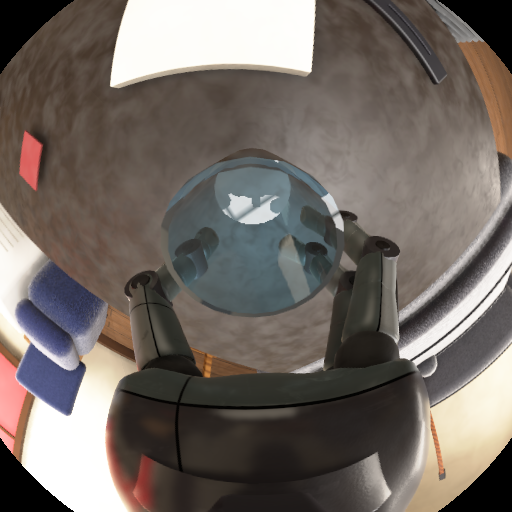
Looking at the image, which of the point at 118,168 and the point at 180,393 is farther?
the point at 118,168

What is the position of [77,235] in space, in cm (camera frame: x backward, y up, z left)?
(-26.2, 4.2, 36.4)

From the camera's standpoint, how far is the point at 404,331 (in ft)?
2.129

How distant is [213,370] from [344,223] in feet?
6.905

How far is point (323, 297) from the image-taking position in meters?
0.361

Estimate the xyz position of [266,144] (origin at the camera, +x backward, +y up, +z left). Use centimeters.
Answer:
(-20.3, 13.6, -1.3)

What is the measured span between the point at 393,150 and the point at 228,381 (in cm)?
31.7

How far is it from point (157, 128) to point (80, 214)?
0.737 ft

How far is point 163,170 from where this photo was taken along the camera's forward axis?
8.47 inches

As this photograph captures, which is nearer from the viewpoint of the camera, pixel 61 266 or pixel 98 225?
pixel 98 225

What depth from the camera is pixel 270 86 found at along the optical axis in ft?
0.520

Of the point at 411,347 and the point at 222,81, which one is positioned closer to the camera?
the point at 222,81

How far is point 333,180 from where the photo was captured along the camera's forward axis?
0.228 metres

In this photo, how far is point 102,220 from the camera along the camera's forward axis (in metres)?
0.250

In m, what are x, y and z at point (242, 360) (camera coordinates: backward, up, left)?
(-0.530, -0.327, 0.042)

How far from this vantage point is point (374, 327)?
1.60 inches

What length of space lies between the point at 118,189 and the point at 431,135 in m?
0.507

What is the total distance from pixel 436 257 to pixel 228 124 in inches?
20.15

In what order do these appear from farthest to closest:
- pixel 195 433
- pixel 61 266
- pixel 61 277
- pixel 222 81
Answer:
1. pixel 61 277
2. pixel 61 266
3. pixel 222 81
4. pixel 195 433

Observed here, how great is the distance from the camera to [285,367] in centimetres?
57.7

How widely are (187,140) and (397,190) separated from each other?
0.315 m

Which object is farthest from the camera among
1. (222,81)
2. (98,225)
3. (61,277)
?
(61,277)

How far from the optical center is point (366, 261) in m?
0.065
